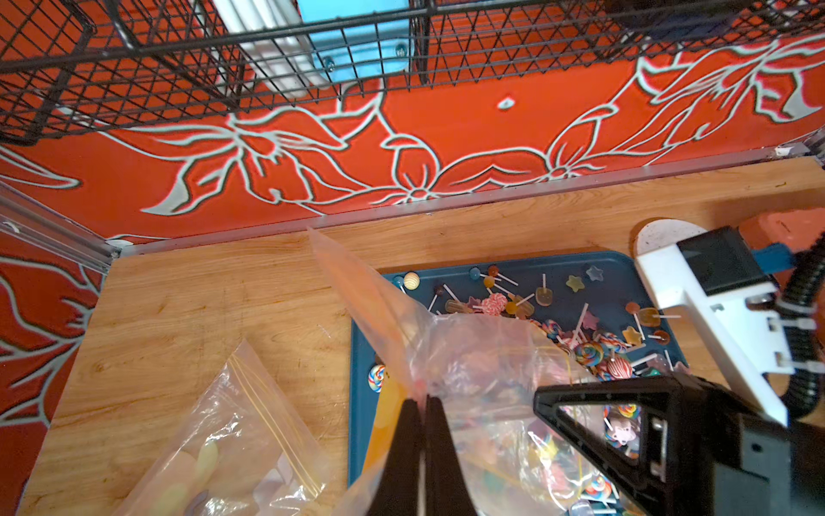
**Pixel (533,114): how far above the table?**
About 11cm.

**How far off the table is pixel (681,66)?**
About 14cm.

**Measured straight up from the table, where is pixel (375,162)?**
About 7cm.

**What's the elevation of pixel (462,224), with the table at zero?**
About 0cm.

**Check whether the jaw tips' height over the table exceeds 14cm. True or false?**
True.

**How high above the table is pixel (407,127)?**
About 12cm.

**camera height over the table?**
About 37cm.

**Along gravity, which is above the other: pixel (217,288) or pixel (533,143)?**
Pixel (533,143).

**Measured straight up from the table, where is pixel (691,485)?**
About 18cm.

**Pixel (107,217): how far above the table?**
About 5cm.

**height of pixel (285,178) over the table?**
About 7cm.

